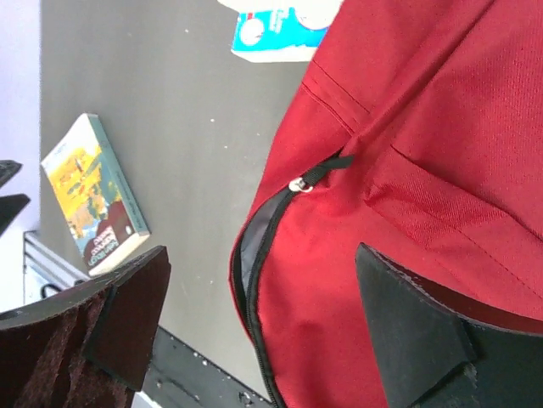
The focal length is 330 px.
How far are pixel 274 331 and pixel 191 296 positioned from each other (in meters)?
0.167

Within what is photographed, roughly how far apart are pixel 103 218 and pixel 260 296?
0.288 meters

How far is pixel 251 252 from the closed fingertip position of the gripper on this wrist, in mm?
145

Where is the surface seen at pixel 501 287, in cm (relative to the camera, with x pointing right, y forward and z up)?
(15.1, 21.6, -5.3)

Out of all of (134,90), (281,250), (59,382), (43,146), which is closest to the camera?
(59,382)

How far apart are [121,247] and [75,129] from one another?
18.6cm

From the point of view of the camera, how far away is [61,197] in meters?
0.504

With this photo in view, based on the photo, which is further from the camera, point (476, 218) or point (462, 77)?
point (476, 218)

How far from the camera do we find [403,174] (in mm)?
207

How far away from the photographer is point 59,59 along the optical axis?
0.521 meters

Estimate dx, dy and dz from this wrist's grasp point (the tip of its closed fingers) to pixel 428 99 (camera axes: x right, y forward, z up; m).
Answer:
(0.094, 0.041, 0.082)

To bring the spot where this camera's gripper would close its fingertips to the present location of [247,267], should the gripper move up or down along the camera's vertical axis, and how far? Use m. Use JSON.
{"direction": "down", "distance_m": 0.033}

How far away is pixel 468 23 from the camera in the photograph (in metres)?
0.177

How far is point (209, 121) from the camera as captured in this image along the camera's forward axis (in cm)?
36.6

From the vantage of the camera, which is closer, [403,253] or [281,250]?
[403,253]

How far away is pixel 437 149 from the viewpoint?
0.654 feet

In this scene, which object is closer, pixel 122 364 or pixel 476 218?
pixel 122 364

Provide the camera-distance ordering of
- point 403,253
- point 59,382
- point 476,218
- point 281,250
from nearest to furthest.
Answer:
point 59,382
point 476,218
point 403,253
point 281,250

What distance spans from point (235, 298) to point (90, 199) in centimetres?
30.0

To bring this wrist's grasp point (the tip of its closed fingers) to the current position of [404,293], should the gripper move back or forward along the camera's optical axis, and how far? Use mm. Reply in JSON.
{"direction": "back", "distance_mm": 51}

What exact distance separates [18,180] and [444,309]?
0.759m

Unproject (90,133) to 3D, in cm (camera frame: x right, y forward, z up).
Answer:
(-25.2, 45.9, 10.3)

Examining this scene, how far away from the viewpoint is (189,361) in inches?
16.81

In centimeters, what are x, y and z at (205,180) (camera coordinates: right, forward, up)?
(-7.5, 37.9, 3.0)

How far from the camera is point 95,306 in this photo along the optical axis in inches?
3.30

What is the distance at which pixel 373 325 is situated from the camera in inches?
4.95

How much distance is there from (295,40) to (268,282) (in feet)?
0.671
